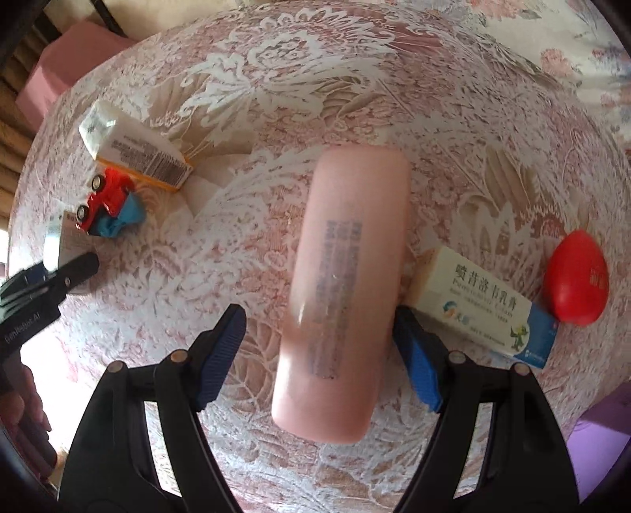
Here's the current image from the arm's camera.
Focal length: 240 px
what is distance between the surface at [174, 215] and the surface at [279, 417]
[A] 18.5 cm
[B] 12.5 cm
B
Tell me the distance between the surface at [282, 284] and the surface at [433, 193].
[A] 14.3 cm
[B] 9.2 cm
B
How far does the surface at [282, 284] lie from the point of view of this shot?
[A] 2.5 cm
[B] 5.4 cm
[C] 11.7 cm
C
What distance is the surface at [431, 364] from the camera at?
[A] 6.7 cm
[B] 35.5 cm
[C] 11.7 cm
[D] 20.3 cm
A
